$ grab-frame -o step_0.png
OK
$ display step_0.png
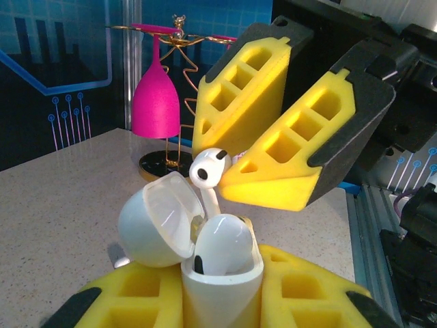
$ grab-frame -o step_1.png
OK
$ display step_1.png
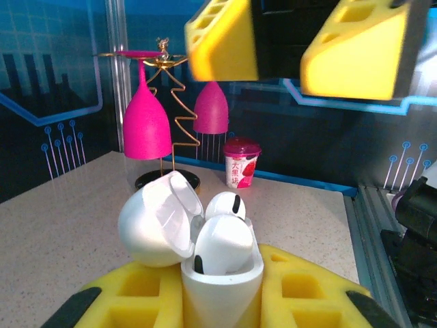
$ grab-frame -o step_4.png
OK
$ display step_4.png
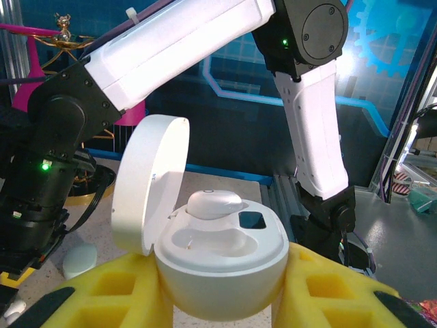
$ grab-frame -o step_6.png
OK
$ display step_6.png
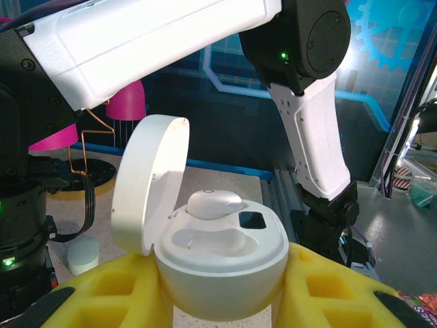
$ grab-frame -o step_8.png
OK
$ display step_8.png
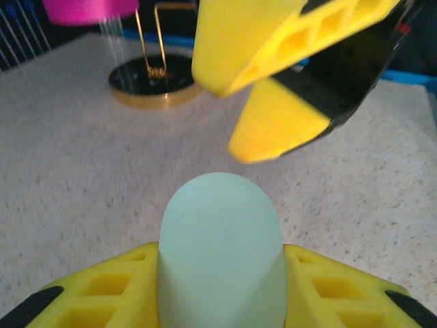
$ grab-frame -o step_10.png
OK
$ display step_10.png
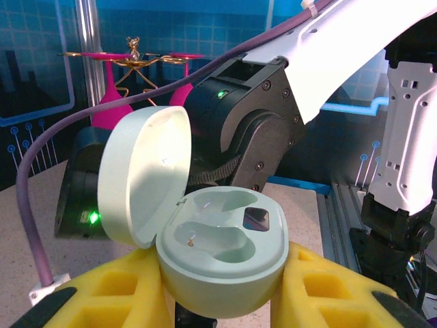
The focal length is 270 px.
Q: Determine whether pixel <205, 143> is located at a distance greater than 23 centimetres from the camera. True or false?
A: False
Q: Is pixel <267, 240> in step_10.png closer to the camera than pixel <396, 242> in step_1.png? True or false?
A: True
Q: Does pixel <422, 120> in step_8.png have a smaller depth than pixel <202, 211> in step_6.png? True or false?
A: False
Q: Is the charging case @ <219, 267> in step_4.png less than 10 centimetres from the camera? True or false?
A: True
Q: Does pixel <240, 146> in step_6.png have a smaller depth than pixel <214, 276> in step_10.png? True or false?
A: False
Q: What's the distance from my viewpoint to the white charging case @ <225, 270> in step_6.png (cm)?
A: Around 6.2 centimetres
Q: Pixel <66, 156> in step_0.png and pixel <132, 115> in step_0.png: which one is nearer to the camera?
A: Pixel <132, 115> in step_0.png
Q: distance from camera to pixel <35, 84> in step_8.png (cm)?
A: Around 45.2 centimetres
